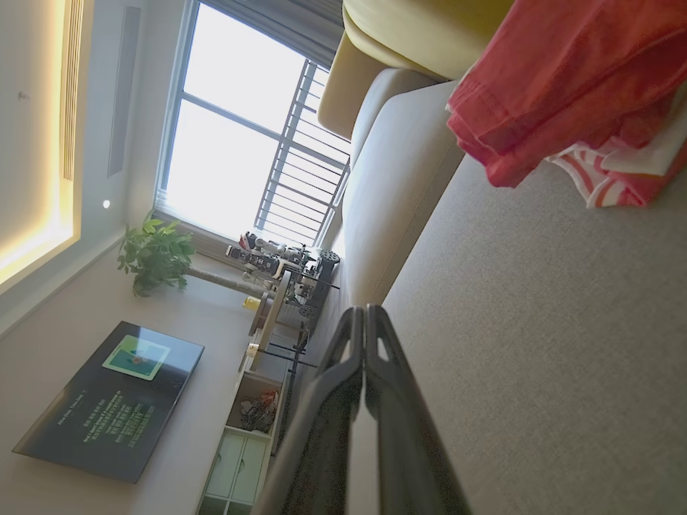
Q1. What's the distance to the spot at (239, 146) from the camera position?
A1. approximately 3.50 meters

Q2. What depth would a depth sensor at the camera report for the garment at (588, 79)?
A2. approximately 0.15 meters

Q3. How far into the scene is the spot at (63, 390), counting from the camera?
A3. approximately 2.33 meters

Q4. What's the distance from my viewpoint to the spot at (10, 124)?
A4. approximately 2.11 meters

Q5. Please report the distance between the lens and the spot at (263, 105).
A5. approximately 3.31 meters

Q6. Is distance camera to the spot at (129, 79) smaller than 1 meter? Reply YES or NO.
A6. NO

